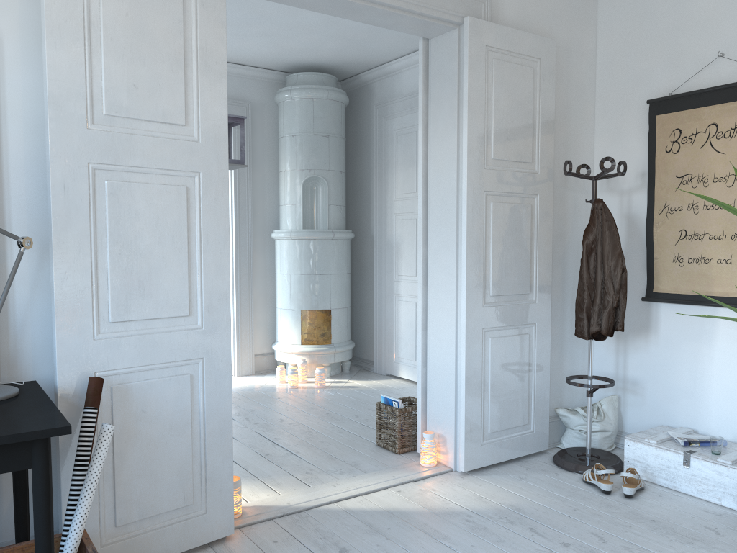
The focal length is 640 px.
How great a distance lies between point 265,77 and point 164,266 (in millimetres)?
3972

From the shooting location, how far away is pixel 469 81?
321 cm

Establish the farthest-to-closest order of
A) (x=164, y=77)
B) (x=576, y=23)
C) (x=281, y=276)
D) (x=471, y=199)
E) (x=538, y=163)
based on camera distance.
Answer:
(x=281, y=276) → (x=576, y=23) → (x=538, y=163) → (x=471, y=199) → (x=164, y=77)

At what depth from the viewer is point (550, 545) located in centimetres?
258

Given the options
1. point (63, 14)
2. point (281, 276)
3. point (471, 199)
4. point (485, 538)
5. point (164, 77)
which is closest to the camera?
point (63, 14)

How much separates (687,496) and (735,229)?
1349 mm

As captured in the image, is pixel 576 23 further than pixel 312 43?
No

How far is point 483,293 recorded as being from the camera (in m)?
3.35

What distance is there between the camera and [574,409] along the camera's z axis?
3.80m

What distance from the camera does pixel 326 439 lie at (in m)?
3.97

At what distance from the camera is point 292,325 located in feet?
18.8

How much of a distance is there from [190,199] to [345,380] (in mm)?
3487

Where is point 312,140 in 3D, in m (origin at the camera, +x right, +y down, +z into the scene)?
(-0.49, -1.31, 5.64)

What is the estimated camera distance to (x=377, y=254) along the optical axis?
594 cm

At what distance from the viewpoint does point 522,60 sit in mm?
3428

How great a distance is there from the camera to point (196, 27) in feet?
7.91

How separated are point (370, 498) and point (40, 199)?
193 centimetres

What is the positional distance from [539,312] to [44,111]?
263 centimetres

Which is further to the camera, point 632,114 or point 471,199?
point 632,114

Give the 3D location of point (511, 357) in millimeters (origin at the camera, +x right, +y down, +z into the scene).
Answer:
(782, 379, 3494)

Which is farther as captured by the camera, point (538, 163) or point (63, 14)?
point (538, 163)

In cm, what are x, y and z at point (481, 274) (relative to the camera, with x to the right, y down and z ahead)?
(59, -7, 333)

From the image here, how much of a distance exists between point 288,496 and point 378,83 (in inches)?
162
